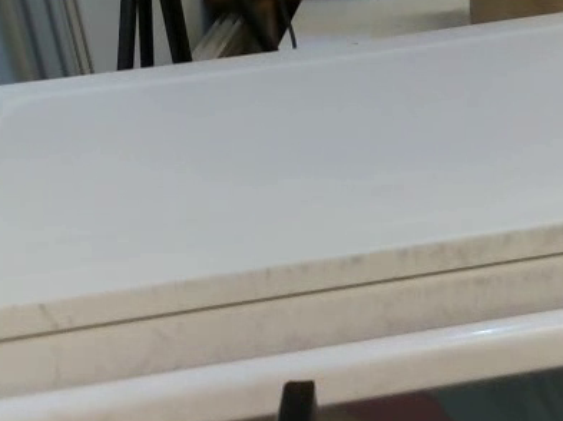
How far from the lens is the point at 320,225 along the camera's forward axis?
412 mm

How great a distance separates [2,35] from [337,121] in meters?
0.766

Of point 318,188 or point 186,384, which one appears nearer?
point 186,384

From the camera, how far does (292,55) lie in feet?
2.148

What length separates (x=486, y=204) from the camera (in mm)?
408

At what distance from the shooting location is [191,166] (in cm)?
49.3

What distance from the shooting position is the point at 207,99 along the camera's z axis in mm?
593

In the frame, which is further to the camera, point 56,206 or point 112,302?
point 56,206

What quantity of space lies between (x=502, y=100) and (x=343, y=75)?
12.5 centimetres

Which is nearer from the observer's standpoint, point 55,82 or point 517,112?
point 517,112

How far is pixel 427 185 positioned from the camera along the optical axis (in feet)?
1.425

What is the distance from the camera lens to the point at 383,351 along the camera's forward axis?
1.152ft

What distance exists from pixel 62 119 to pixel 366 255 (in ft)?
0.933

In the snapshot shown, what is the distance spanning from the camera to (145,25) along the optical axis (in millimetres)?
994

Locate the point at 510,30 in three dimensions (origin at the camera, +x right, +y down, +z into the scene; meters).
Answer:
(0.170, -0.133, 0.641)

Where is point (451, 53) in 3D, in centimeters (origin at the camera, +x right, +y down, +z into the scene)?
(12.1, -11.1, 61.3)

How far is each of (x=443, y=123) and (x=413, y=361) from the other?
19.5cm
